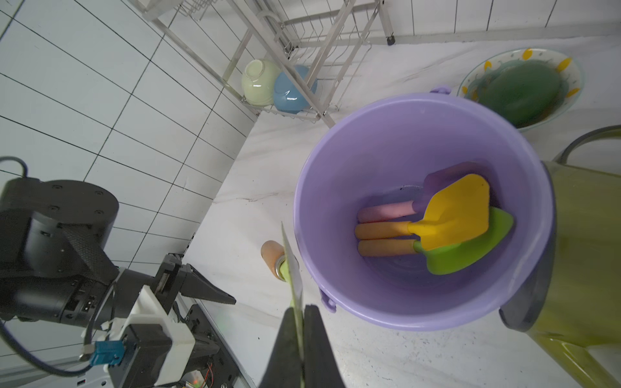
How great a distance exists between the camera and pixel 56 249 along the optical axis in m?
0.177

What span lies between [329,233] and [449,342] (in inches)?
8.06

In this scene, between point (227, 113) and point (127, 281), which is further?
point (227, 113)

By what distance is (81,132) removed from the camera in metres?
0.453

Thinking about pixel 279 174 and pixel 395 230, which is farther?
pixel 279 174

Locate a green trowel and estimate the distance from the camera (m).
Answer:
[470,249], 0.200 m

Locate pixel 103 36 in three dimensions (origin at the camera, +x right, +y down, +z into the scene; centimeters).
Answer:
(-39.5, -29.1, 42.8)

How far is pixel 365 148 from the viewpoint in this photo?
0.286 metres

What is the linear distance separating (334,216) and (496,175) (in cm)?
18.1

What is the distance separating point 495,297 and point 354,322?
0.241 meters

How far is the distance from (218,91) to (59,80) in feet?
1.016

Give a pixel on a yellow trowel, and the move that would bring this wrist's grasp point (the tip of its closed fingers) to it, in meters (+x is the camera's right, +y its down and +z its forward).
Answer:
(454, 211), offset (0.162, -0.033, 0.138)

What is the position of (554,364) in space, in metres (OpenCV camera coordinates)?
(0.272, 0.172, 0.234)

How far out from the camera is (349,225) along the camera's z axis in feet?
1.159

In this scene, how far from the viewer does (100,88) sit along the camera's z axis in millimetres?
449

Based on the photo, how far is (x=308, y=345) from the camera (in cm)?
7.1

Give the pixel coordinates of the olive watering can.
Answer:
(588, 235)

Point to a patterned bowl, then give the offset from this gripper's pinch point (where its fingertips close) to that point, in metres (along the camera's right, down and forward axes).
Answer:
(520,87), offset (0.276, -0.176, 0.179)

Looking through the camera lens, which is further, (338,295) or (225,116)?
(225,116)

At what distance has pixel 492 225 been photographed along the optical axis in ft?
0.611

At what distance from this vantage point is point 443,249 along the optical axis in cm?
23.1
